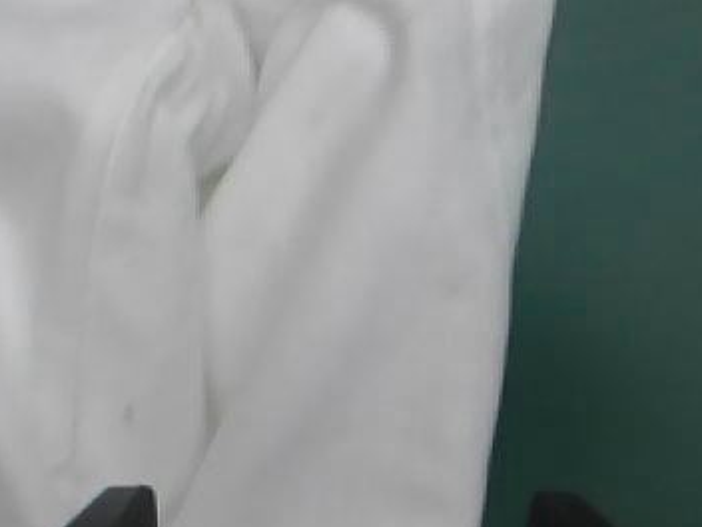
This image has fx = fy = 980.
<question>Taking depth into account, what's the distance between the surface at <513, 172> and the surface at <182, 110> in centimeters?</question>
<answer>7.2</answer>
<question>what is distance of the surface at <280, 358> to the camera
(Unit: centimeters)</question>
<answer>21.1</answer>
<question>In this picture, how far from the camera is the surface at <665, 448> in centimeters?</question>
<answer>20.7</answer>
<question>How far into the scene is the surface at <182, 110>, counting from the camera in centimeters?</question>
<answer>21.3</answer>
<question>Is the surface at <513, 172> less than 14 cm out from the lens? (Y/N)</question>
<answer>N</answer>
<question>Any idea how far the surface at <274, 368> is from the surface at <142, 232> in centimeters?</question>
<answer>4.1</answer>
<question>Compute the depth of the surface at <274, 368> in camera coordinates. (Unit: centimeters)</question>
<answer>21.2</answer>
